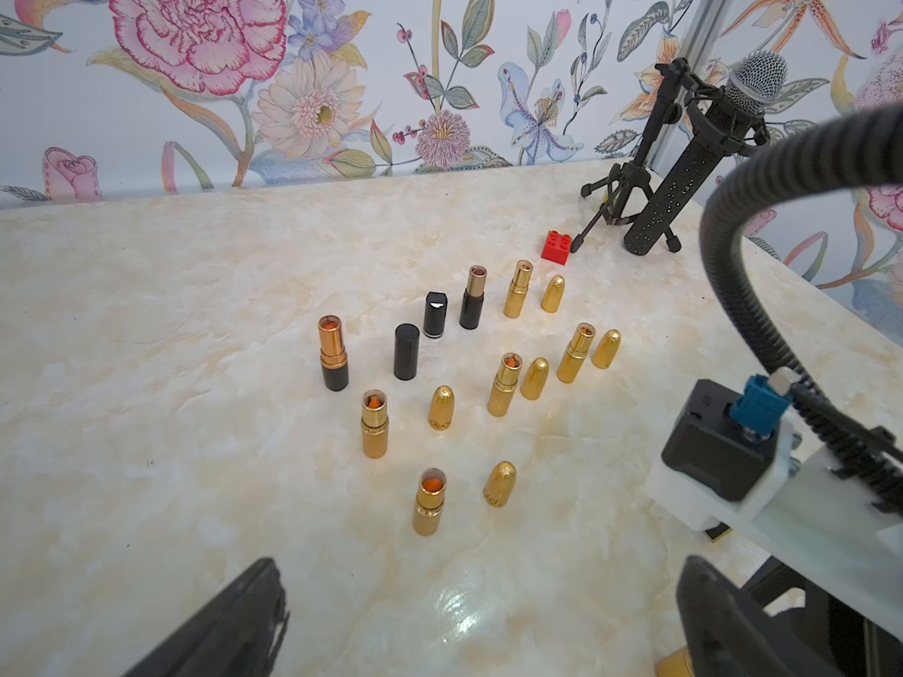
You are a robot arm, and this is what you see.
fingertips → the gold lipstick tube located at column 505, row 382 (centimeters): 23.0
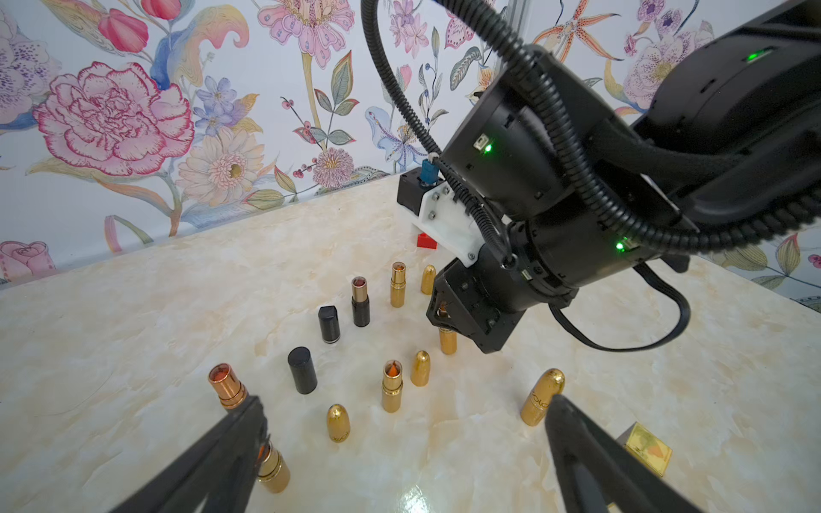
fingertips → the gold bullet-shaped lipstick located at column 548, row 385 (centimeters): 19.6
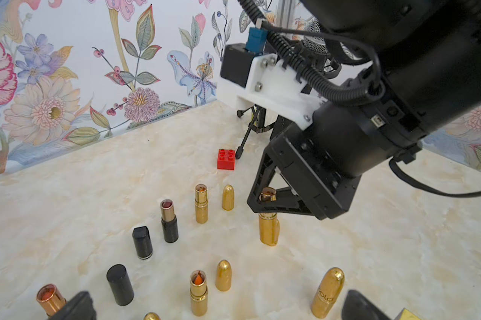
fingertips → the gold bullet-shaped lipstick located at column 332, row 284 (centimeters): 19.9
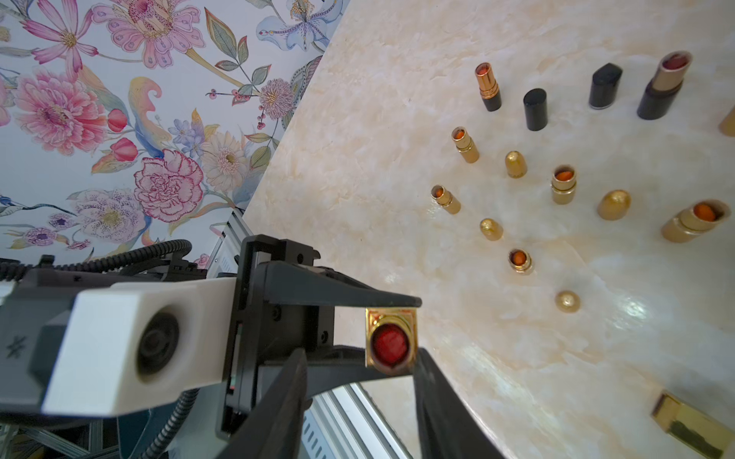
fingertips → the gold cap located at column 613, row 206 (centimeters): 25.6
